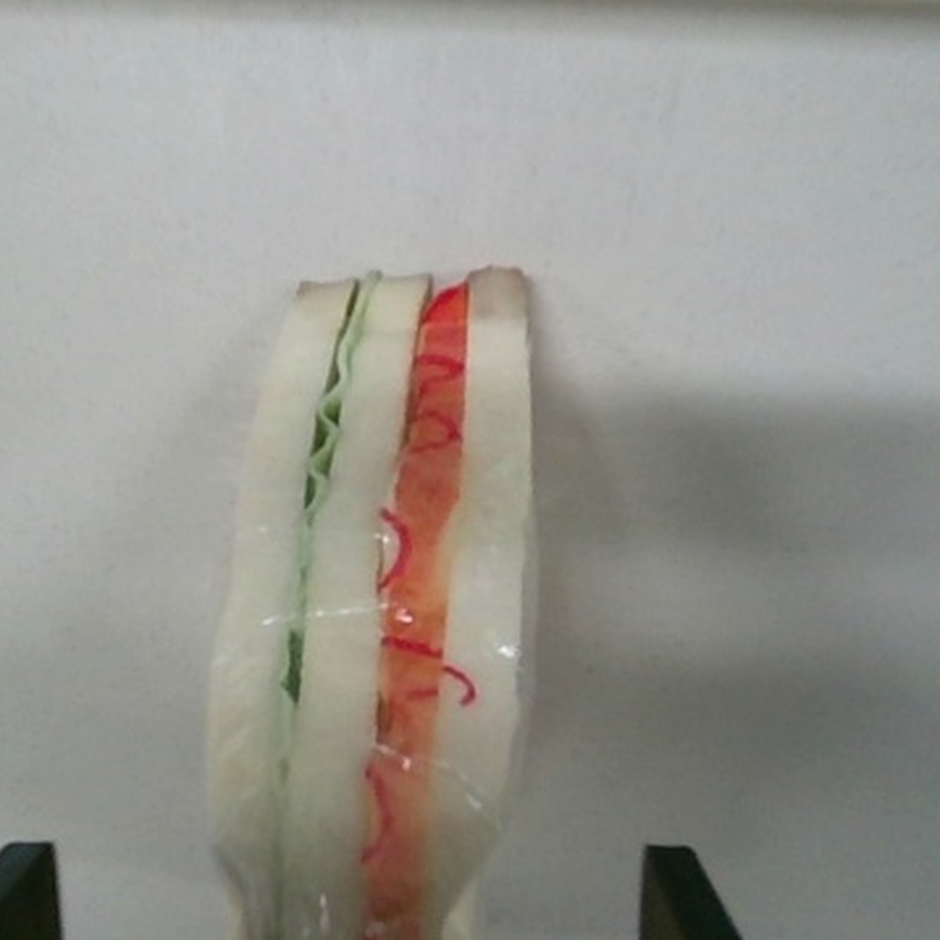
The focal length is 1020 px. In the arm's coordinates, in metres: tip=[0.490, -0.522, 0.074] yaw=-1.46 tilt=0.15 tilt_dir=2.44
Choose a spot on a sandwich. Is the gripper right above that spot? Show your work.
Sandwich: at (376, 710)
Where the gripper would land: (359, 862)
Gap right in the picture ≈ 0.006 m
Gap up in the picture ≈ 0.032 m
Picture right, in the arm's axes = (cos(yaw), sin(yaw)) = (cos(-1.46), sin(-1.46)) = (0.111, -0.994)
Picture up, in the arm's axes = (-sin(yaw), cos(yaw)) = (0.994, 0.111)
Move = gap right * picture right + gap up * picture up = 0.006 * (0.111, -0.994) + 0.032 * (0.994, 0.111) = (0.032, -0.002) m
Target = tip + move = (0.490, -0.522) + (0.032, -0.002) = (0.522, -0.524) m
Length of the move = sqrt(0.032^2 + (-0.002)^2) = 0.032 m
Lined up (within 0.02 m)? 0.032 >= 0.02, so no
